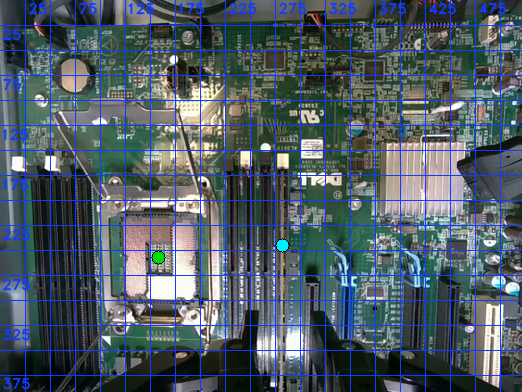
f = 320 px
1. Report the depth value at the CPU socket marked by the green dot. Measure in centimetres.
20.4
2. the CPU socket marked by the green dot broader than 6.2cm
No
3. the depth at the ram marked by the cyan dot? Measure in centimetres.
19.8
